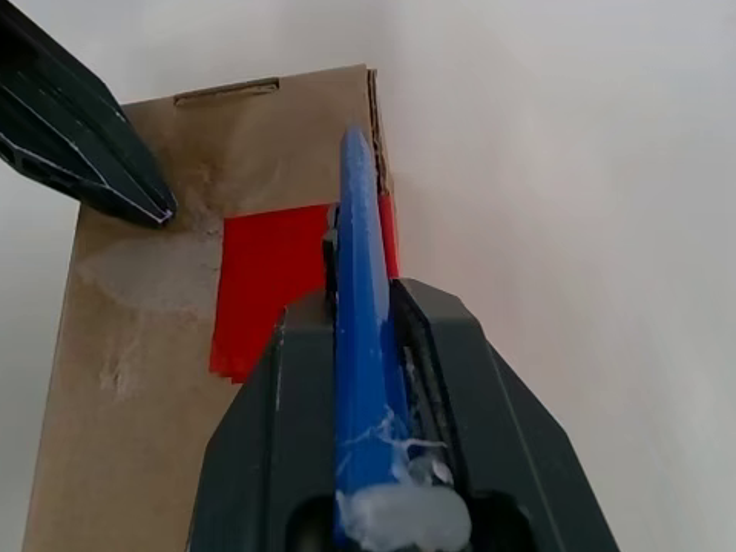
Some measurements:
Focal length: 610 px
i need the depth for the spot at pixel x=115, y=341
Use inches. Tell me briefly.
5.8 in.
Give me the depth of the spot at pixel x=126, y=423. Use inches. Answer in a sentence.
Its depth is about 5.4 in.
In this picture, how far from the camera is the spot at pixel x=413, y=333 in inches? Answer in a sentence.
The depth is 3.0 in.
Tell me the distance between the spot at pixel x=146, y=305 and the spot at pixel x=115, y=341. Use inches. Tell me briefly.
0.4 in
